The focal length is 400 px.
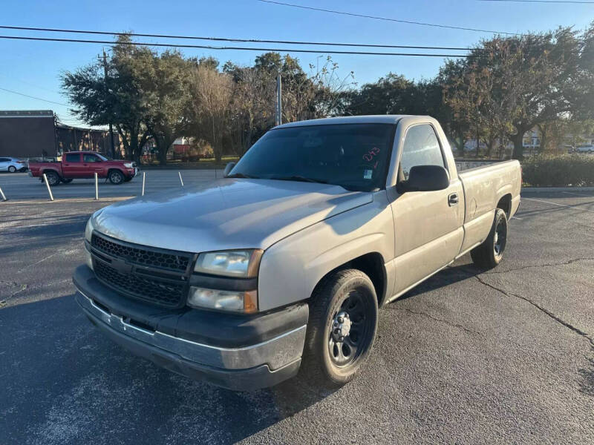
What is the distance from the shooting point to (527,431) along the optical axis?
8.03 feet

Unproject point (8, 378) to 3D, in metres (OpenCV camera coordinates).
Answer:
(-2.20, 1.19, 3.05)

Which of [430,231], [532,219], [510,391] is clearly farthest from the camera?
[532,219]

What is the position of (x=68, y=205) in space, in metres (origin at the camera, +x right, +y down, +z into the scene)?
(-6.78, -0.50, 11.88)

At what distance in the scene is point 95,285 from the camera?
2814 mm

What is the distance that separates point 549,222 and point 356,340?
7999mm

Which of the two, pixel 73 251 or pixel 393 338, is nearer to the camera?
pixel 393 338

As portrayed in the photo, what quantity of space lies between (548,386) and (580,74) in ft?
118

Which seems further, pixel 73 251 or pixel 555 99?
pixel 555 99

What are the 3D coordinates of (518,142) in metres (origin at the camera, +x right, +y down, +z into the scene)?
(21.65, -7.87, 39.06)

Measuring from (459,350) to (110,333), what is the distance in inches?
109

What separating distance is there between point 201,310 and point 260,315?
34 cm

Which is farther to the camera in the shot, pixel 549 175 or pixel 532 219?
pixel 549 175

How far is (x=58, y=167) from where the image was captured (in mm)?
20734

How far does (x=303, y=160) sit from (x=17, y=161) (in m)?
41.7

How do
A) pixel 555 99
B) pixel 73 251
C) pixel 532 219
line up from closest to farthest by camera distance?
1. pixel 73 251
2. pixel 532 219
3. pixel 555 99

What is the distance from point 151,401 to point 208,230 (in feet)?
4.59

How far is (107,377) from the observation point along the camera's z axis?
3.08 metres

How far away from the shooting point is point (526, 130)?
38.1m

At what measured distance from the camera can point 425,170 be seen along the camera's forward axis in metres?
3.06

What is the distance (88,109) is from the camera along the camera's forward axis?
34281mm

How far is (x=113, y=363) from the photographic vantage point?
329 centimetres

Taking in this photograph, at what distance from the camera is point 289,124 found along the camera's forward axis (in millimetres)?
4441
